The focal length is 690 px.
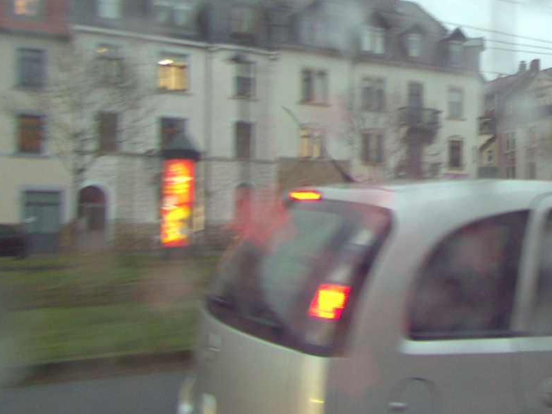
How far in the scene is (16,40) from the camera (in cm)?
3805

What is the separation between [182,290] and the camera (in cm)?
190

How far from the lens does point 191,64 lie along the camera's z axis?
41059 millimetres

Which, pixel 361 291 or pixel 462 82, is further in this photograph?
pixel 462 82

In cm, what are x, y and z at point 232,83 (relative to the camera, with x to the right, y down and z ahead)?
(-234, -698, 4190)

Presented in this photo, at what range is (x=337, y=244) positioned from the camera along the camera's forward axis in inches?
82.8

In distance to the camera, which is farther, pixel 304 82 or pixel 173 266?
pixel 304 82

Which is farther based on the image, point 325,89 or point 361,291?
point 325,89

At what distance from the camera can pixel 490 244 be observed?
2301mm

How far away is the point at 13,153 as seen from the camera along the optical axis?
37899 millimetres

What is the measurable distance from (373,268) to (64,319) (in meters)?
7.19

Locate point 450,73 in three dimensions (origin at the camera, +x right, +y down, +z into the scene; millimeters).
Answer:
(12243, -9069, 47139)

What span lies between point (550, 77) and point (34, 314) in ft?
209

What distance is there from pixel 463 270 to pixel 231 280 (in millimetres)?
790

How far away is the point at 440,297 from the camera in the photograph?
2378 millimetres

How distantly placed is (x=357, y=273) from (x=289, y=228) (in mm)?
241

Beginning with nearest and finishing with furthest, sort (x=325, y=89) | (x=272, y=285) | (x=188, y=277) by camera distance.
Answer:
(x=188, y=277) < (x=272, y=285) < (x=325, y=89)

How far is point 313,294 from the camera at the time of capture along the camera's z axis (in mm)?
2033

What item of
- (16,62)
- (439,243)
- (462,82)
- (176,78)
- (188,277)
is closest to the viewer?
(188,277)

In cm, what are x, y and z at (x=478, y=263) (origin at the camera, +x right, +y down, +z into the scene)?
(68, 18, 221)

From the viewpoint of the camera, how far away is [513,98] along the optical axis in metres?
24.2

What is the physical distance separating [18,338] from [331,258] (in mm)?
6114

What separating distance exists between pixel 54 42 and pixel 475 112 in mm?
27327
